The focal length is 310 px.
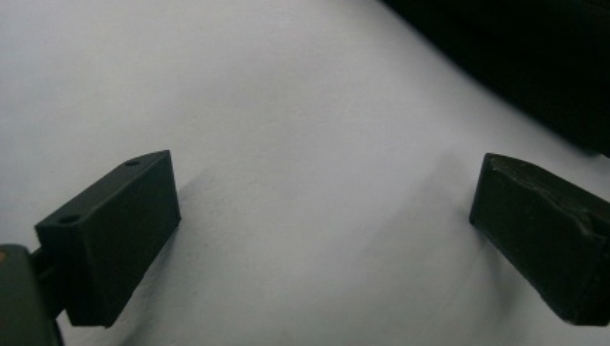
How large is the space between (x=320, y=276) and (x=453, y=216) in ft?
0.155

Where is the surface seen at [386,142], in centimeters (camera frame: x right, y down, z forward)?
(2.9, -1.1, 11.1)

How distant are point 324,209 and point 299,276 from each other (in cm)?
2.2

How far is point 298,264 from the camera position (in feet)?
0.306

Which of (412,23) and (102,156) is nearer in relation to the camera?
(102,156)

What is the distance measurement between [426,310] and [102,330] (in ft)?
0.289

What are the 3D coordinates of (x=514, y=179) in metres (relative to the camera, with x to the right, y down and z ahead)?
(0.048, 0.001, 0.071)

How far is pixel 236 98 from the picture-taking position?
4.60 inches

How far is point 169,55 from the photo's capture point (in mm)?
124

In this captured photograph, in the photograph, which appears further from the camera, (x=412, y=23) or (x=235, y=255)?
(x=412, y=23)

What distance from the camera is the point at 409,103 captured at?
0.118 metres

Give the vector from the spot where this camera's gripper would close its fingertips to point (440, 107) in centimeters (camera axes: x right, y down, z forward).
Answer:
(4.2, -2.7, 0.6)

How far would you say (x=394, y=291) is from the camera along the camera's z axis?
91 mm

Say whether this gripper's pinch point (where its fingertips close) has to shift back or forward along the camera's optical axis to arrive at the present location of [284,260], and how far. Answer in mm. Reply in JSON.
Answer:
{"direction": "back", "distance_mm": 18}

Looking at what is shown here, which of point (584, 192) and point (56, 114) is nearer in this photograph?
point (584, 192)

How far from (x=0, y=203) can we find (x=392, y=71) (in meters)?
0.143

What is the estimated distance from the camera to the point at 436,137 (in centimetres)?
11.2

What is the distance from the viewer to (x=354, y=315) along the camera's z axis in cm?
8.8

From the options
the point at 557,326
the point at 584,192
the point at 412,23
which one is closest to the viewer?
the point at 584,192

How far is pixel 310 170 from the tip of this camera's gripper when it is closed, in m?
0.010

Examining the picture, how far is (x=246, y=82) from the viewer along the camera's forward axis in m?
0.120

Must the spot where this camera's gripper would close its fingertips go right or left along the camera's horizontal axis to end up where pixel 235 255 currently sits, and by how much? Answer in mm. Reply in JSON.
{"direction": "left", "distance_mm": 31}

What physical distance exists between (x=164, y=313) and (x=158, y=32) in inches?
4.28

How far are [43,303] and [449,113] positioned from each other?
0.410 ft

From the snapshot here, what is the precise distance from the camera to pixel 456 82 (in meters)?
0.123

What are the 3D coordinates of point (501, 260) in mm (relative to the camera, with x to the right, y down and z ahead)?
(60, 27, 95)

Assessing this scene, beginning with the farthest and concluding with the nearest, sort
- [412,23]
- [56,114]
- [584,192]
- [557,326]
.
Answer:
[412,23], [56,114], [557,326], [584,192]
